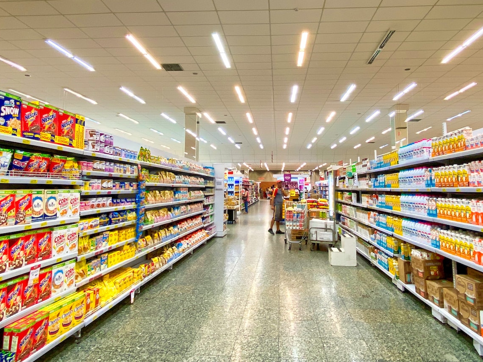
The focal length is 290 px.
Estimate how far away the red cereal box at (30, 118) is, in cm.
243.2
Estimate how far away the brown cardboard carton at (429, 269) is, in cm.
345.9
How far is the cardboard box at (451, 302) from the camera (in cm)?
289.8
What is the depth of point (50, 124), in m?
2.60
